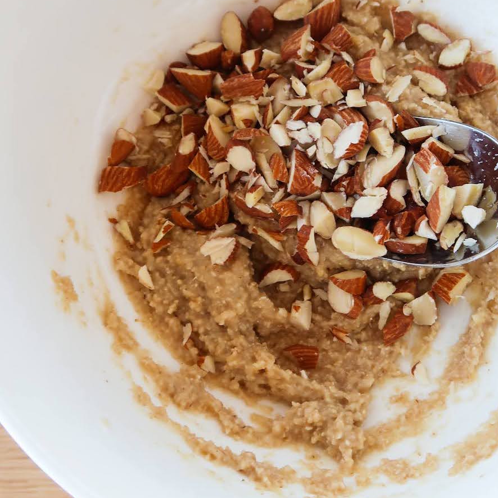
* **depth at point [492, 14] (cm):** 31.5
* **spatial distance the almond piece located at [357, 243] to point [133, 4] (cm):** 10.5
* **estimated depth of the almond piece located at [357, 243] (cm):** 30.0
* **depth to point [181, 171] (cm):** 31.3
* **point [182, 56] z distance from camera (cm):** 32.2
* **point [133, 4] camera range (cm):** 30.2
